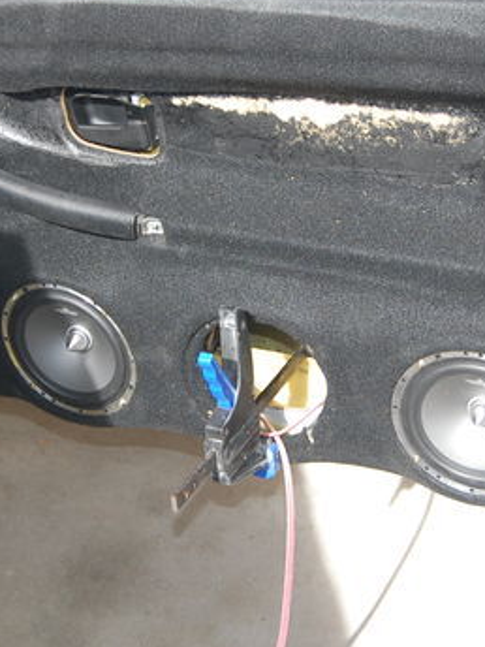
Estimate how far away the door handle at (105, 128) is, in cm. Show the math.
Edge pixels: (66, 120), (157, 125)
True size ≈ 8.6 cm
Apparent size = √((157 − 66)² + (125 − 120)²) = 91 px
Focal length ≈ 1500 px
Distance from the camera = focal length × true size / apparent size = 1500 × 8.6 / 91 = 141.8 cm
